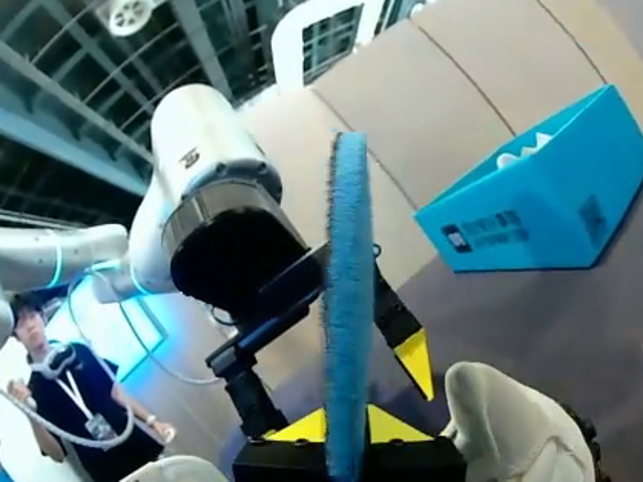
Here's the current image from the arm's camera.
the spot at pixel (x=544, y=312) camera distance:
0.27 m
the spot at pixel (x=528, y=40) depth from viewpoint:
1.36 m
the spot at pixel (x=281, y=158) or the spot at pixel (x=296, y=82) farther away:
The spot at pixel (x=296, y=82)
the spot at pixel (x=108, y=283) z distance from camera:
0.55 m
